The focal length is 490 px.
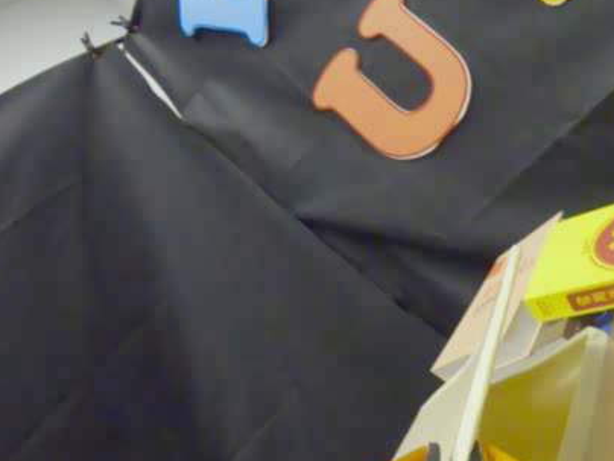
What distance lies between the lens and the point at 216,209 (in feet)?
3.85

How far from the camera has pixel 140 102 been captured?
128.2cm

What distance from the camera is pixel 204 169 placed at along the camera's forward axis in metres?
1.22

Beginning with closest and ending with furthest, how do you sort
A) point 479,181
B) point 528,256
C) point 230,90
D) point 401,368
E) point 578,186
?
point 528,256 < point 578,186 < point 479,181 < point 401,368 < point 230,90

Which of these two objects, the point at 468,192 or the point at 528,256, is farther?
the point at 468,192

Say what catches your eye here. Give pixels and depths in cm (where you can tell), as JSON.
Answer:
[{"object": "black cloth wall", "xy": [123, 280], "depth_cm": 104.4}, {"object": "box lid", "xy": [482, 364]}]

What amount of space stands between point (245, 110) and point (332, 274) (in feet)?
1.62

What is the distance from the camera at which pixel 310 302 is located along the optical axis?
1096 millimetres

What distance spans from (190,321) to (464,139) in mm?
709

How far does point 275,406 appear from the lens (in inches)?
38.37

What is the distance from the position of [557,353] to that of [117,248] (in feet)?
3.34

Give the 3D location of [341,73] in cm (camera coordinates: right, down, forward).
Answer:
(5.4, -36.3, 95.7)

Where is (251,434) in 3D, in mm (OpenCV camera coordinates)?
(-146, 474, 940)

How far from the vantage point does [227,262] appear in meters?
1.11

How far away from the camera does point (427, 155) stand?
3.025ft

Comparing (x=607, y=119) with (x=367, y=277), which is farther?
(x=367, y=277)

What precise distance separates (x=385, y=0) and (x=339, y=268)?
2.207 feet

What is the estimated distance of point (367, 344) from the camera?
41.61 inches
